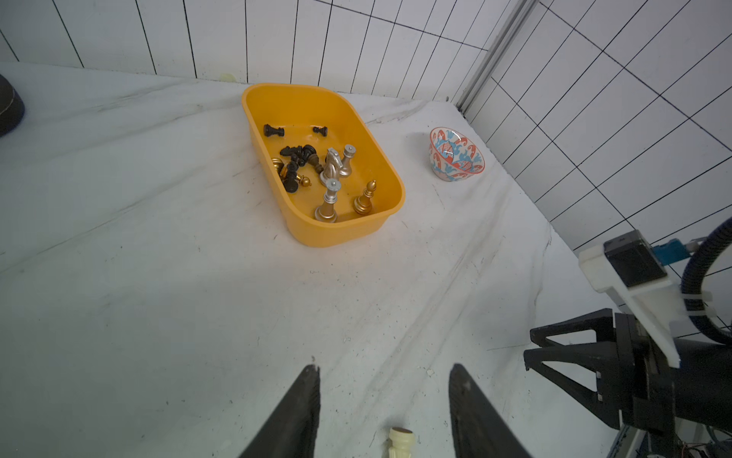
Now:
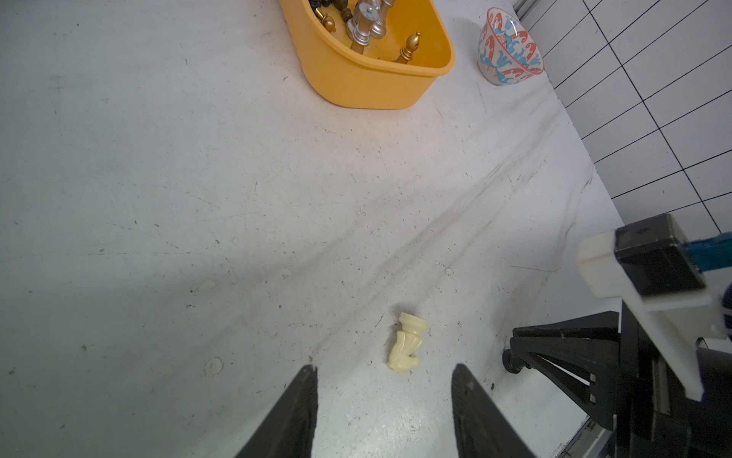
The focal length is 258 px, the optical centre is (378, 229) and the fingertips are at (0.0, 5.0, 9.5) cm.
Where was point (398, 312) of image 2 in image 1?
[388, 428]
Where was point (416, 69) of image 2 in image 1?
[375, 215]
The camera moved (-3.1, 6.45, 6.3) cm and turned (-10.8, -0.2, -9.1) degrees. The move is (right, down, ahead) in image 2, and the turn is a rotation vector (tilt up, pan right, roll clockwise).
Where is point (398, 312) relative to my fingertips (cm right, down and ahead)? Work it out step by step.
Same point in image 1: (388, 428)
Lens distortion: small, but non-square pixels can throw off triangulation
Depth by eye: about 21.9 cm
Right of the camera: about 1.7 cm
Down from the camera: about 6.6 cm
From the fingertips = (right, down, depth) - fingertips = (1.7, 6.6, 21.9) - (0.0, 5.0, 9.5) = (1.7, 1.6, 12.4) cm
Is that point where the fingertips would close? no
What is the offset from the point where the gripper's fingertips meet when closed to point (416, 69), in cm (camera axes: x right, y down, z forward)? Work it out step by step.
Same point in image 1: (375, 215)
Lens distortion: small, but non-square pixels can throw off triangulation
Depth by eye: about 23.4 cm
Right of the camera: about 3.5 cm
Down from the camera: about -13.7 cm
From the fingertips = (right, down, depth) - fingertips = (3.5, -13.7, 23.4) - (0.0, 5.0, 9.5) = (3.5, -18.7, 13.9) cm
Is that point where the fingertips would close? no
